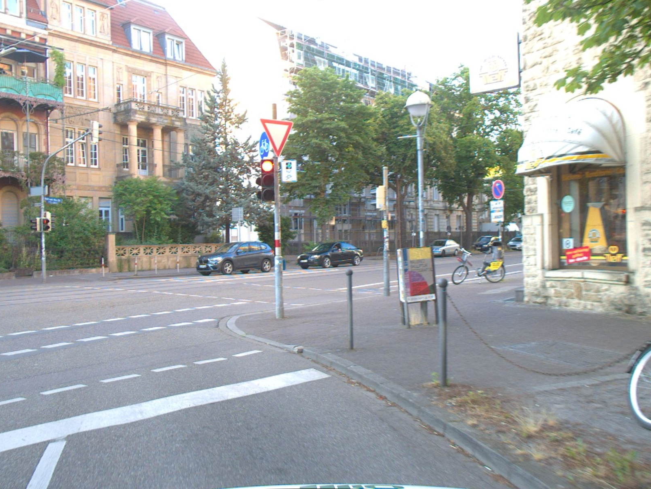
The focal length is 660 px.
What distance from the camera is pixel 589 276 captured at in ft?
36.9

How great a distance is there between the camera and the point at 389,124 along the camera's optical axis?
5199cm

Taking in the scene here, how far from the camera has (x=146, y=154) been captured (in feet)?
148

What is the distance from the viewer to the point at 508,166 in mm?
58181

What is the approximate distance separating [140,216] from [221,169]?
6800mm

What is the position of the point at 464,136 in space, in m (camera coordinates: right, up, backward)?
(12.80, 9.47, -60.53)

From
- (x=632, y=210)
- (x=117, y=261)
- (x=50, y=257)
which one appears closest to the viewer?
(x=632, y=210)

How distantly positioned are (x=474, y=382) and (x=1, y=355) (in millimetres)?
6877

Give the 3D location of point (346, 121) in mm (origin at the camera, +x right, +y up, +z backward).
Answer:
(1419, 7855, -43942)

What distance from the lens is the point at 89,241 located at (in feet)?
114

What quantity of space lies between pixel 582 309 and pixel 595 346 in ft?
11.6

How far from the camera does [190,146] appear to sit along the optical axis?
48.1 meters

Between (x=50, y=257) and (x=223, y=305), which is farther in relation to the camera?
(x=50, y=257)

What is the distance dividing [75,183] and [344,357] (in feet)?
119

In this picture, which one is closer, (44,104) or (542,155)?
(542,155)

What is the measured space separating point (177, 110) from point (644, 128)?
4078 centimetres

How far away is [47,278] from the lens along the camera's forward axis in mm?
30037

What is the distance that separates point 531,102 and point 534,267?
302 centimetres

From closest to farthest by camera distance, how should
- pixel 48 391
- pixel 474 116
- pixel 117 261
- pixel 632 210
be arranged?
1. pixel 48 391
2. pixel 632 210
3. pixel 117 261
4. pixel 474 116

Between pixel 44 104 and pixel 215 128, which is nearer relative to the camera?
pixel 44 104

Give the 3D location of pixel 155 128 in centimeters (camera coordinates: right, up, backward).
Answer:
(-1127, 733, -4336)

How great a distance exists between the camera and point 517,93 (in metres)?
13.5

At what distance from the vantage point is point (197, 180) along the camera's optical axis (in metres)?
41.6
